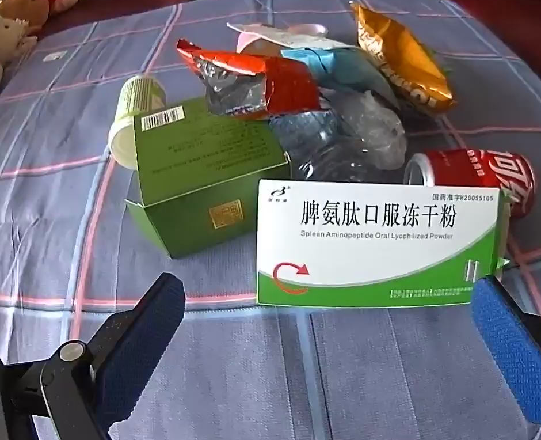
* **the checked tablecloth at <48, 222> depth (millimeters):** 292
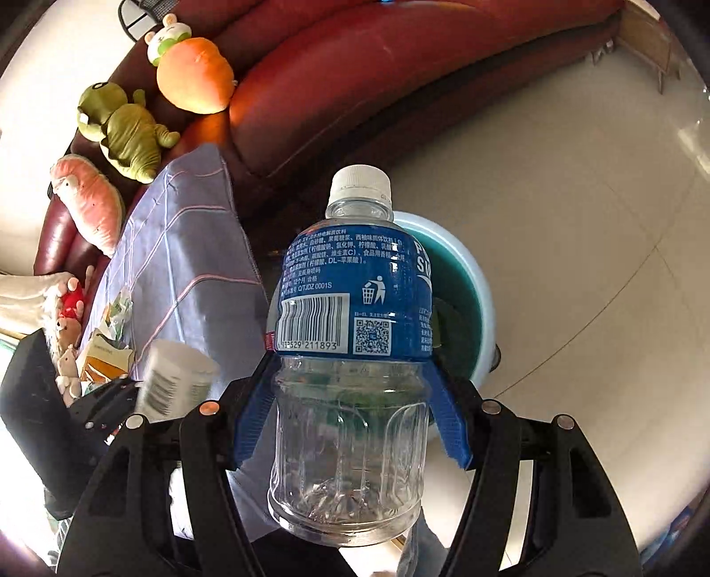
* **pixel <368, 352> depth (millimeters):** 87
